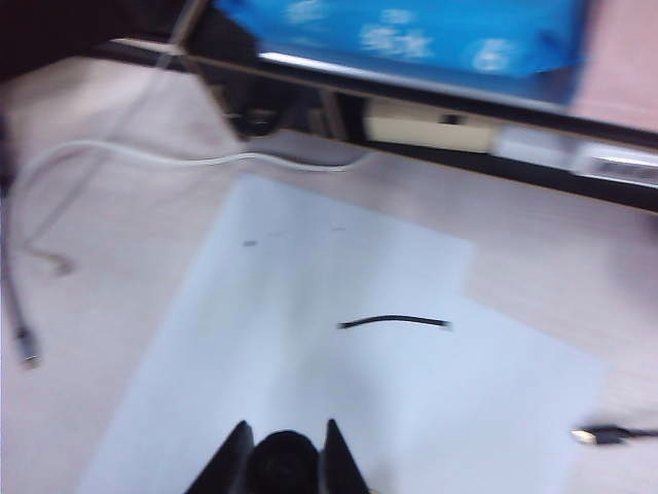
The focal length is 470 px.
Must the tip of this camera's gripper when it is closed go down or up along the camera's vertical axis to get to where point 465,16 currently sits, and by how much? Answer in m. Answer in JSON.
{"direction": "up", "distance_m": 0.154}

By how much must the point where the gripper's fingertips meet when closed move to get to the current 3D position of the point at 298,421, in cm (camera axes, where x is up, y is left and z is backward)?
(-8.8, 1.7, -23.9)

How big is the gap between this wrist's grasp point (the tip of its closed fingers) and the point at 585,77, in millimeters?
212

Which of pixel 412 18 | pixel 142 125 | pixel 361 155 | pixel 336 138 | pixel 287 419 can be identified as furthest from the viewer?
pixel 142 125

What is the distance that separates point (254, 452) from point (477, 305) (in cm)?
27.9

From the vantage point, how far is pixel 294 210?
1.301ft

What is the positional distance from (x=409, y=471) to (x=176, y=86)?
0.402 metres

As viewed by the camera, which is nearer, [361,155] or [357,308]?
[357,308]

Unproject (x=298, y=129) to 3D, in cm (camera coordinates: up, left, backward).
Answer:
(9.1, 2.8, -36.6)

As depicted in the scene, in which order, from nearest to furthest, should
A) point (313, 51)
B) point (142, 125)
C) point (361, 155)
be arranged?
1. point (313, 51)
2. point (361, 155)
3. point (142, 125)

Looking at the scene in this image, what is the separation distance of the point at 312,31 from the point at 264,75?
0.053 meters

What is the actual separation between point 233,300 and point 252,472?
294mm

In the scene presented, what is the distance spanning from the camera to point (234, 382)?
1.155ft

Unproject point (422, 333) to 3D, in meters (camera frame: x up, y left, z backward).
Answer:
(-0.065, -0.064, -0.343)

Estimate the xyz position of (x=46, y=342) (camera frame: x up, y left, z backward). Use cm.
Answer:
(-8.0, 23.9, -39.0)

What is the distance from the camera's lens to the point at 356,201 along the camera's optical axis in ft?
1.281

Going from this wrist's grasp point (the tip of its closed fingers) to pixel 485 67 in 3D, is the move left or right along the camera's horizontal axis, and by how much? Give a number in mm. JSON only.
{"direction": "right", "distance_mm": 92}

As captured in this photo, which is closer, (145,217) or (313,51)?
(313,51)

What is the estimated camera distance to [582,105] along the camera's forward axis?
0.226 meters

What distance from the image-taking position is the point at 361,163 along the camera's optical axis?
401 mm

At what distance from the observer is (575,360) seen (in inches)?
12.59

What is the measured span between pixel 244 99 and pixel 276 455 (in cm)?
30.7

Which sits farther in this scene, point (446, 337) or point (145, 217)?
point (145, 217)

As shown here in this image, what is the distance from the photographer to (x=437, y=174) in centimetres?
38.7

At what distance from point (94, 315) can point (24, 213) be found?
0.447ft

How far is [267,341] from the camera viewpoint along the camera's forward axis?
359 mm

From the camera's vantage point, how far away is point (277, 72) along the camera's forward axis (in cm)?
31.1
